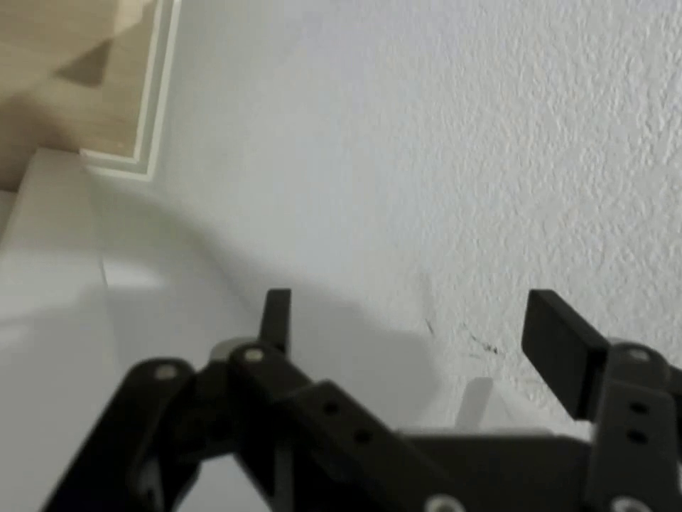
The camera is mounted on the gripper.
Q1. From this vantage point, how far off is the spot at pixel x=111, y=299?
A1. The camera is 45.9 cm from the spot at pixel x=111, y=299.

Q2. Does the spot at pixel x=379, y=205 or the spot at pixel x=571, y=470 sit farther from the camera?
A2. The spot at pixel x=379, y=205 lies farther out.

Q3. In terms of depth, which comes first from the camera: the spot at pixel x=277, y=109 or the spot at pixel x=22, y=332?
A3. The spot at pixel x=22, y=332 is closer to the camera.

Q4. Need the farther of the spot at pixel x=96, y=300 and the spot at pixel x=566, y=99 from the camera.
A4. The spot at pixel x=96, y=300 is the more distant one.

